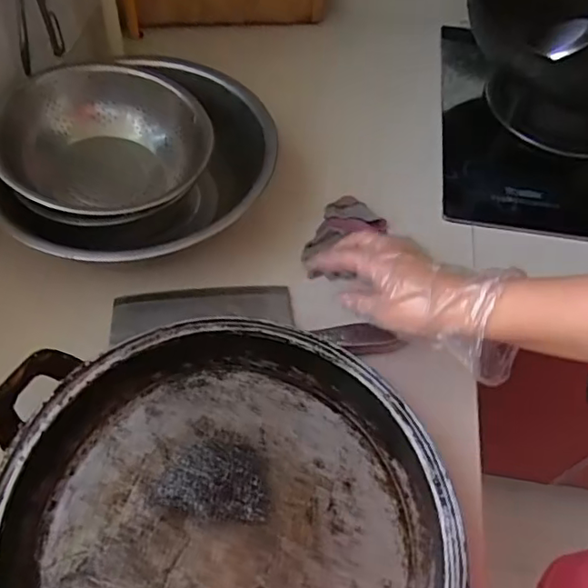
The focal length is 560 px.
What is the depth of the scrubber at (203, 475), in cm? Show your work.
Edge pixels: (153, 490), (267, 490)
Real size ≈ 9.2 cm
Apparent size = 267 - 153 = 114 px
Distance = focal length * real size / apparent size = 560 * 9.2 / 114 = 45.2 cm
